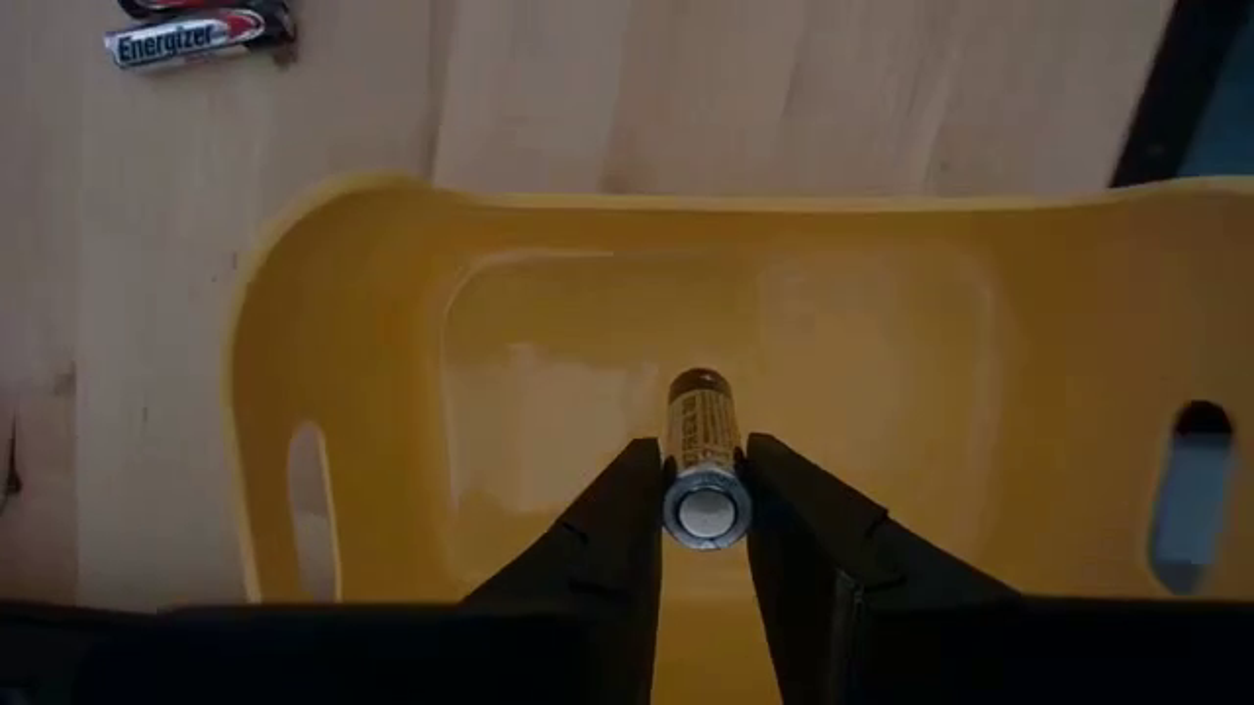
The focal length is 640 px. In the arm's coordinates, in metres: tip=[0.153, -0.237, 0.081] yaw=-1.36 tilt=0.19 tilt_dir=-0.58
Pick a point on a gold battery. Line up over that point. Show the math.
Gold battery: pixel (704, 455)
Spot straight below the gripper: (690, 468)
Gap right in the picture ≈ 0.000 m
Gap up in the picture ≈ 0.007 m
Picture right, in the arm's axes = (cos(yaw), sin(yaw)) = (cos(-1.36), sin(-1.36)) = (0.209, -0.978)
Picture up, in the arm's axes = (-sin(yaw), cos(yaw)) = (0.978, 0.209)
Move = gap right × picture right + gap up × picture up = 0.000 × (0.209, -0.978) + 0.007 × (0.978, 0.209) = (0.007, 0.001) m
New position = tip + move = (0.153, -0.237) + (0.007, 0.001) = (0.160, -0.236) m
Length of the move = √(0.007² + 0.001²) = 0.007 m
Lined up before the move (within 0.02 m)? 0.007 < 0.02, so yes
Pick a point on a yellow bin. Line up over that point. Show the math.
Yellow bin: pixel (355, 294)
Spot straight below the gripper: (690, 468)
Gap right in the picture ≈ -0.067 m
Gap up in the picture ≈ 0.026 m
Picture right, in the arm's axes = (cos(yaw), sin(yaw)) = (cos(-1.36), sin(-1.36)) = (0.209, -0.978)
Picture up, in the arm's axes = (-sin(yaw), cos(yaw)) = (0.978, 0.209)
Move = gap right × picture right + gap up × picture up = -0.067 × (0.209, -0.978) + 0.026 × (0.978, 0.209) = (0.011, 0.071) m
New position = tip + move = (0.153, -0.237) + (0.011, 0.071) = (0.164, -0.166) m
Length of the move = √(0.011² + 0.071²) = 0.072 m
Lined up before the move (within 0.02 m)? 0.072 ≥ 0.02, so no
